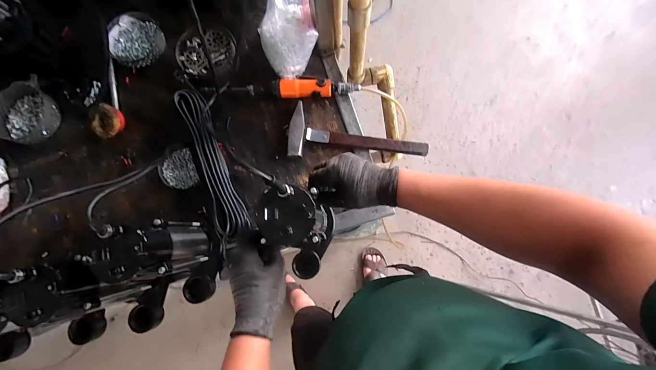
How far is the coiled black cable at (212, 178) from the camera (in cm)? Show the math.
Edge pixels: (188, 89), (238, 235)
Actual span across the line of sight ≈ 32.9 cm
Span in the image = sqrt((238 - 188)^2 + (235 - 89)^2) = 154 px
Focal length ≈ 290 px
Depth = focal length * actual span / span in the image = 290 * 32.9 / 154 = 62.0 cm
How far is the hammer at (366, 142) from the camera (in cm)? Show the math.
Edge pixels: (287, 144), (428, 145)
Actual span across the line of sight ≈ 31.4 cm
Span in the image = sqrt((428 - 287)^2 + (145 - 144)^2) = 141 px
Depth = focal length * actual span / span in the image = 290 * 31.4 / 141 = 64.6 cm
